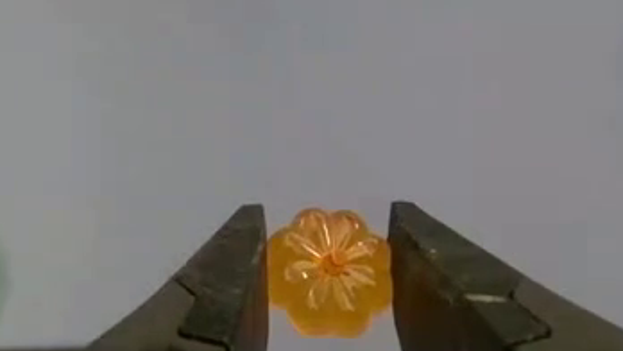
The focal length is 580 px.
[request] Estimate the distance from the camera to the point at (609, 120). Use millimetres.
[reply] From the lens, the point at (609, 120) is about 246 millimetres away.
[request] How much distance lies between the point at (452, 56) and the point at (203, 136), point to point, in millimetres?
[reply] Taking depth into account, the point at (452, 56) and the point at (203, 136) are 121 millimetres apart.
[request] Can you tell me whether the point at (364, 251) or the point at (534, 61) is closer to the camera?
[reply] When the point at (364, 251) and the point at (534, 61) are compared by distance to the camera, the closer is the point at (364, 251).
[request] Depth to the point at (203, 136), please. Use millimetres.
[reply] In camera coordinates, the point at (203, 136) has a depth of 276 millimetres.
